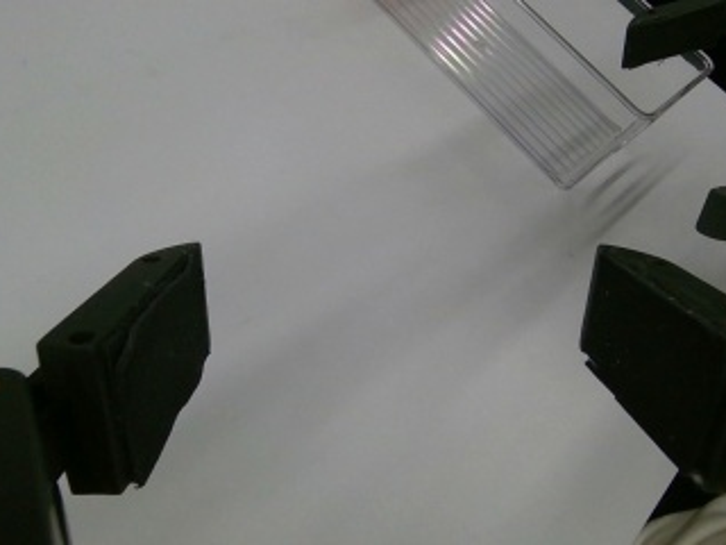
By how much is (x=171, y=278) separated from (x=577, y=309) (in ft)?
0.858

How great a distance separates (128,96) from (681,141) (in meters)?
0.402

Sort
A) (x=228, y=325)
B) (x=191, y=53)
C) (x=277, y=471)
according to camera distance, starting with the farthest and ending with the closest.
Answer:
(x=191, y=53) → (x=228, y=325) → (x=277, y=471)

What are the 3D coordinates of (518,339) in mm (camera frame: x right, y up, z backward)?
(86, -37, -272)

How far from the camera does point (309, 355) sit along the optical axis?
0.237 meters

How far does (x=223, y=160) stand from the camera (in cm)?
27.2

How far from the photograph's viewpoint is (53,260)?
0.736ft

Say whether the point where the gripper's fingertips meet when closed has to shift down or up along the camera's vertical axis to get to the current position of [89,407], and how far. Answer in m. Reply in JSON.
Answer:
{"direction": "down", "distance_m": 0.017}

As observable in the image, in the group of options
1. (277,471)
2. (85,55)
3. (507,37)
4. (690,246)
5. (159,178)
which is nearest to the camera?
(277,471)

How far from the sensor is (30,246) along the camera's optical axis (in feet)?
0.736

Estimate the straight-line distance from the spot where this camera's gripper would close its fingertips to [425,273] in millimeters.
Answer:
165

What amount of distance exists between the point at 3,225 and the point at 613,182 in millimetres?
367

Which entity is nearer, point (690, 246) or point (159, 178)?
point (159, 178)

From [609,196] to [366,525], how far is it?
0.879 feet

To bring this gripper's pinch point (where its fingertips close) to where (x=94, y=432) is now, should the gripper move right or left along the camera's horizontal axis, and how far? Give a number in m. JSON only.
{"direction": "left", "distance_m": 0.048}

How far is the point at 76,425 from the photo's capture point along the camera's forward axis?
0.227 feet

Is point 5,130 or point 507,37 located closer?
point 5,130

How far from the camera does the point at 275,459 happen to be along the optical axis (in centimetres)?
21.2

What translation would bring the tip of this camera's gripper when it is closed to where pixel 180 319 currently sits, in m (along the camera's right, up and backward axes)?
(-0.043, -0.006, 0.024)

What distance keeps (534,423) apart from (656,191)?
0.697 feet

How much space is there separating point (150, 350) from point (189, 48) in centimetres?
27.8

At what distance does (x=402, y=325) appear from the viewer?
0.842 feet

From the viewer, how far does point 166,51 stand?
0.295m

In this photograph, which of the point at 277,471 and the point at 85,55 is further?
the point at 85,55

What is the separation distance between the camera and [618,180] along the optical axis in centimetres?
35.0

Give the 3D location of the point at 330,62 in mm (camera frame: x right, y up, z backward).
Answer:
(-22, 140, -327)

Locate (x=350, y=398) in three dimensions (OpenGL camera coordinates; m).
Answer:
(-0.006, -0.060, -0.233)
